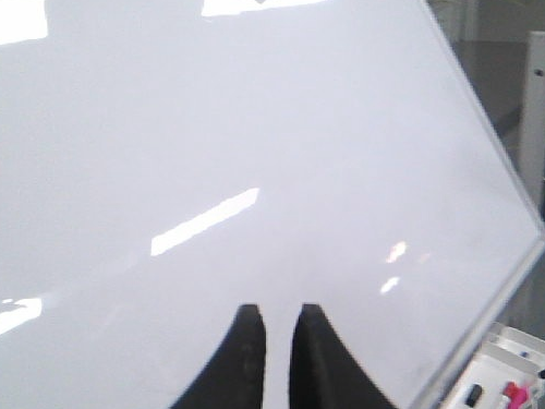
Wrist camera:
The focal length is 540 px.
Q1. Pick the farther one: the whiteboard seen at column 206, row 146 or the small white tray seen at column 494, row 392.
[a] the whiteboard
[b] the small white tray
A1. [b]

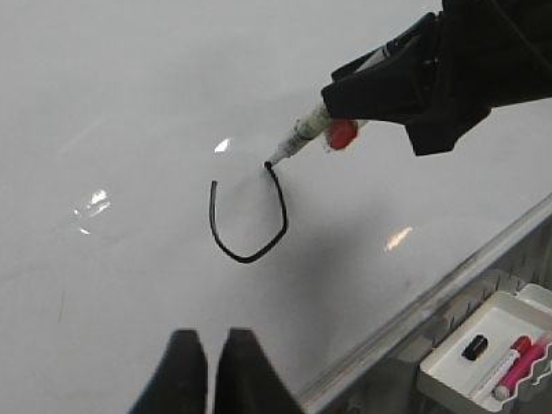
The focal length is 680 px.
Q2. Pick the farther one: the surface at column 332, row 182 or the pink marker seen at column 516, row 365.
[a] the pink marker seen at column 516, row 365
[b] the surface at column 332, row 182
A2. [a]

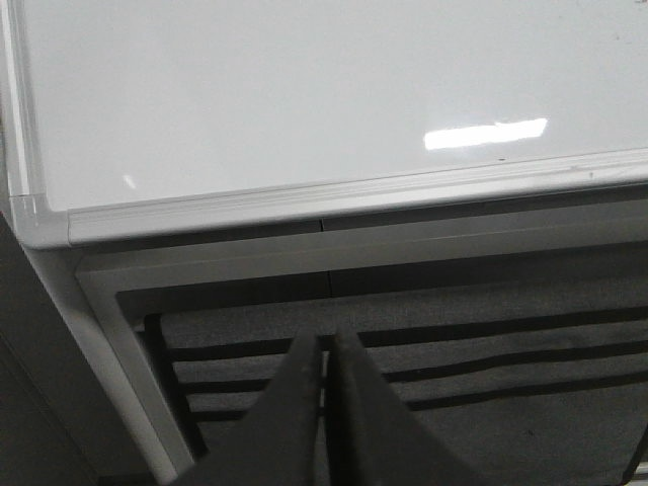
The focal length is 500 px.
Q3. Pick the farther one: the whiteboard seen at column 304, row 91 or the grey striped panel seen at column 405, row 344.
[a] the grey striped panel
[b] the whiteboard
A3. [a]

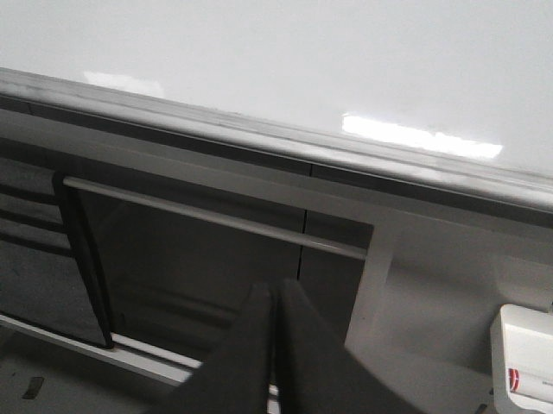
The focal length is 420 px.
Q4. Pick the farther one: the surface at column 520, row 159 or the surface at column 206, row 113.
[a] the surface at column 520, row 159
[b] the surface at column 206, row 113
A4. [b]

